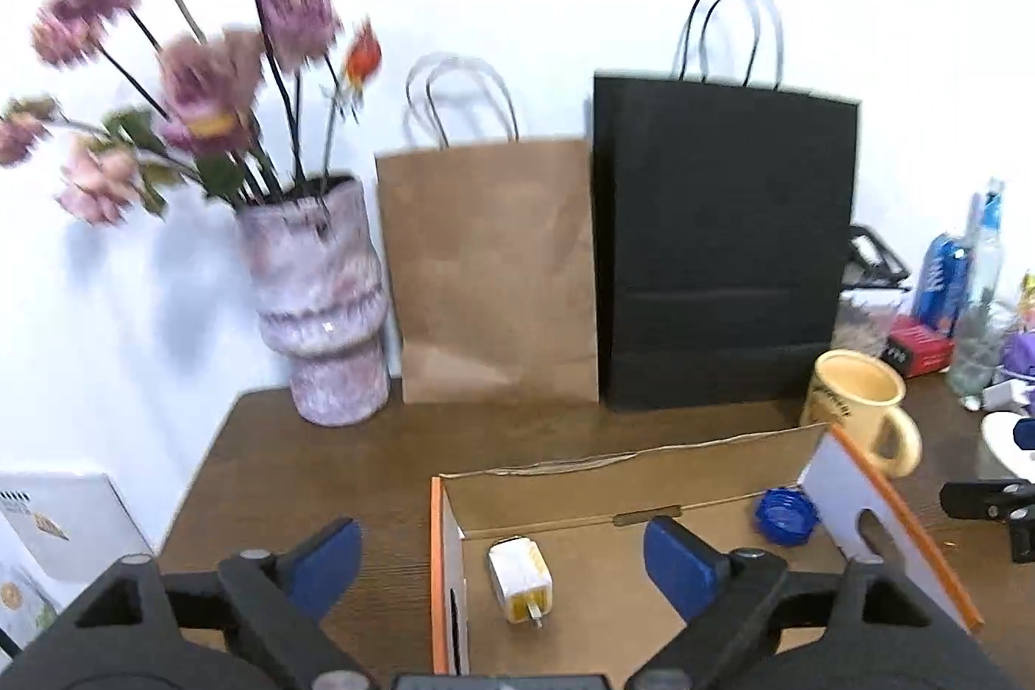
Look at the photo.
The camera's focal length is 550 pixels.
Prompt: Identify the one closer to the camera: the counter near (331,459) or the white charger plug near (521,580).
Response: The white charger plug

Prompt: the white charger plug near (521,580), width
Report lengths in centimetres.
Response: 3.8 cm

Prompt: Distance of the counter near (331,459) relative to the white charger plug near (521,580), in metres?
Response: 0.261 m

